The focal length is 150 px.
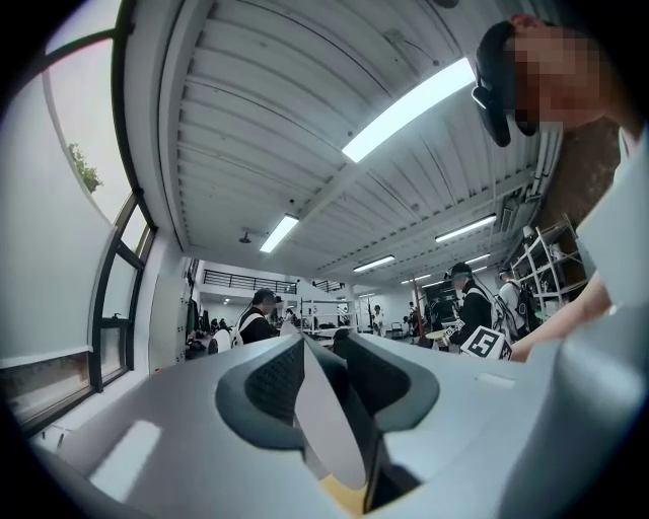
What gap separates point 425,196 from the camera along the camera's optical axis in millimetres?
2008

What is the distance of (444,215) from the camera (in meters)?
2.276

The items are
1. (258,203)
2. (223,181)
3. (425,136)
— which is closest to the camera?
(425,136)

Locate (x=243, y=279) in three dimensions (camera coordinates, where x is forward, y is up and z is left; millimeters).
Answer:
(4741, -656, 2648)

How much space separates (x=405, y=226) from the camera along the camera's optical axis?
9.158ft

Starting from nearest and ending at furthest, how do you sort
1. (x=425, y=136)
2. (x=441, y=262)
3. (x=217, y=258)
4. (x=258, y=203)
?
(x=425, y=136)
(x=258, y=203)
(x=217, y=258)
(x=441, y=262)

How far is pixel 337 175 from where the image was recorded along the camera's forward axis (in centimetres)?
167.3

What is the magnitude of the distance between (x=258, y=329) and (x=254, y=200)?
173.4cm

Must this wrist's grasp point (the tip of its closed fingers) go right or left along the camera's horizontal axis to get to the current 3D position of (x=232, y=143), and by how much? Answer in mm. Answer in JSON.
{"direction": "left", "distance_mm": 927}

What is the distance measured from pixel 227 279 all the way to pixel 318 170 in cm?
472.0

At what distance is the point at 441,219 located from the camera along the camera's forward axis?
7.598 feet

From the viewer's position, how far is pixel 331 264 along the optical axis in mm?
4399

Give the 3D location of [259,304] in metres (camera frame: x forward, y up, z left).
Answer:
(1.334, -0.420, 0.599)

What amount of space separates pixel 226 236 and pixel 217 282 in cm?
271.4

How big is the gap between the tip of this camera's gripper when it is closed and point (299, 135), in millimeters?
1691

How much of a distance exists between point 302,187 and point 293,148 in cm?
54.5

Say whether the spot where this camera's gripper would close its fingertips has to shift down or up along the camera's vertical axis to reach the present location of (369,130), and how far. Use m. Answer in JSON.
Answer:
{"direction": "up", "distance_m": 1.014}

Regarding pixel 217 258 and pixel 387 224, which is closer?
pixel 387 224

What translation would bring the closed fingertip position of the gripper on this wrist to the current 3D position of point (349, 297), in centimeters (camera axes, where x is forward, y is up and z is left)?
(433.5, -107.9, -76.3)

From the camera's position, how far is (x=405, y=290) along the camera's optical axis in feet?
14.429

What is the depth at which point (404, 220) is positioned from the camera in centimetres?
261.3

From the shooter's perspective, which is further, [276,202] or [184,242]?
[184,242]

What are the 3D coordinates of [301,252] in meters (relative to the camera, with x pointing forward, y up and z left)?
(3.710, 0.165, 0.533)

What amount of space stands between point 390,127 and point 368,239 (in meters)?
2.510

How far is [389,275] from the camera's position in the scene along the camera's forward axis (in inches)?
180.72

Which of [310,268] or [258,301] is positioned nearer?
[258,301]

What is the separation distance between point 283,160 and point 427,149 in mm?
1620
